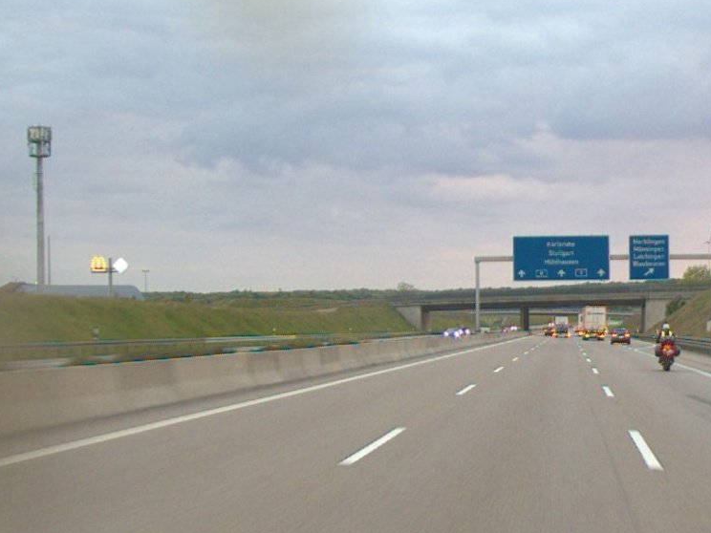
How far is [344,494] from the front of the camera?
14073 millimetres

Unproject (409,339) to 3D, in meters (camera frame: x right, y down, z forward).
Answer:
(2.58, 3.31, 73.55)

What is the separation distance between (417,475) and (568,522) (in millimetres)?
4121

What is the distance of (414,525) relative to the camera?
38.8ft

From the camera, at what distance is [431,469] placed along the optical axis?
16407mm

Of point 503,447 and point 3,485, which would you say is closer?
point 3,485

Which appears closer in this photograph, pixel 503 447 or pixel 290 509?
pixel 290 509

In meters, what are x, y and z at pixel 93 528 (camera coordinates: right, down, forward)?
(-1.92, 1.87, 11.84)

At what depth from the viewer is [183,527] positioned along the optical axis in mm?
11820

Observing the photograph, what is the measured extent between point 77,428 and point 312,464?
6.53m

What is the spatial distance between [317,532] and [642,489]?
13.4 ft

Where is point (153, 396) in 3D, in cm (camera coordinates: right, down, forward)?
(-354, 221, 2817)

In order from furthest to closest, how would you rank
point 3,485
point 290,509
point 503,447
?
point 503,447 → point 3,485 → point 290,509

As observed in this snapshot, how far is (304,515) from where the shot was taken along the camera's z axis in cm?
1254

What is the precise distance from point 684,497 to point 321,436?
8474 millimetres

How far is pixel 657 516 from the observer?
481 inches

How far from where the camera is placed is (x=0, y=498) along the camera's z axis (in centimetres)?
1382

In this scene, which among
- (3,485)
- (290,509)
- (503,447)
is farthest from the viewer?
(503,447)

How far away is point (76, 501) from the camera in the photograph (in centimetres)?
1350

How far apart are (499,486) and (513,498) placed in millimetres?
1055

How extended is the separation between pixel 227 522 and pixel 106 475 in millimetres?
4056

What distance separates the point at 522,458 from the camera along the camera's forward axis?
17.8 m
